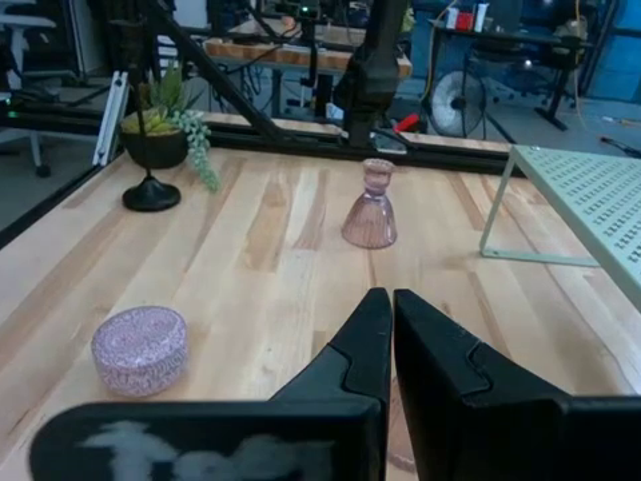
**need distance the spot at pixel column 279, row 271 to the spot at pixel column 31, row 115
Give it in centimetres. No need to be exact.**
57 cm

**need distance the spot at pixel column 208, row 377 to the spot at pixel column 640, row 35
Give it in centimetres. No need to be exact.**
466 cm

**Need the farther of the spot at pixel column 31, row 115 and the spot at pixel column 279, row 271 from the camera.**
The spot at pixel column 31, row 115

